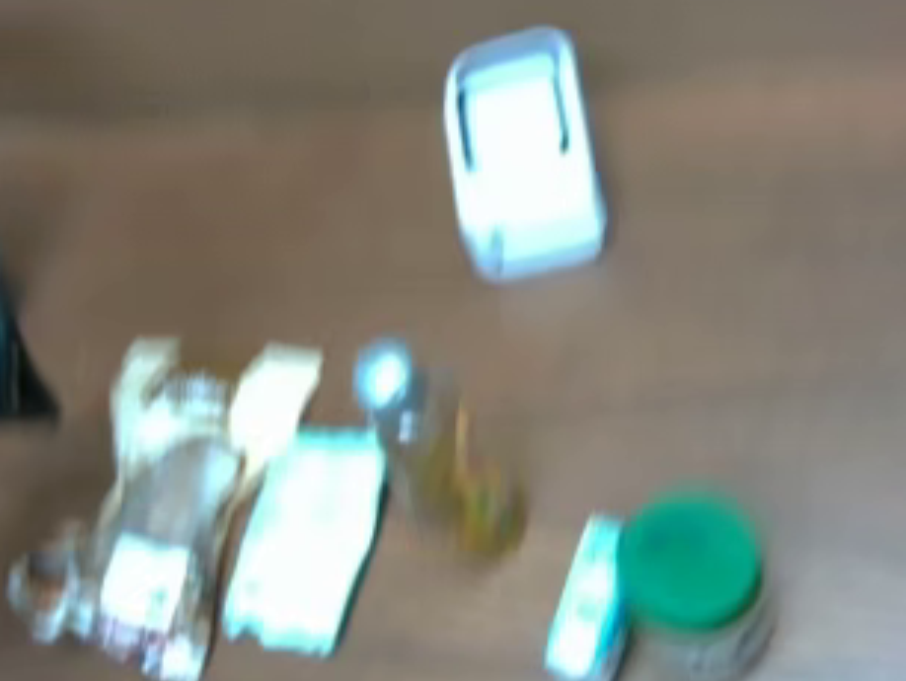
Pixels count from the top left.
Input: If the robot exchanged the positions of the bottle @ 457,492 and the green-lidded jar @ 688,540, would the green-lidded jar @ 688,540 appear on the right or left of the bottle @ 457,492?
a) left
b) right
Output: a
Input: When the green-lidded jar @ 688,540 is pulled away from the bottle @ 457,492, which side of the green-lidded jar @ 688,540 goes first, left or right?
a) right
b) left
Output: a
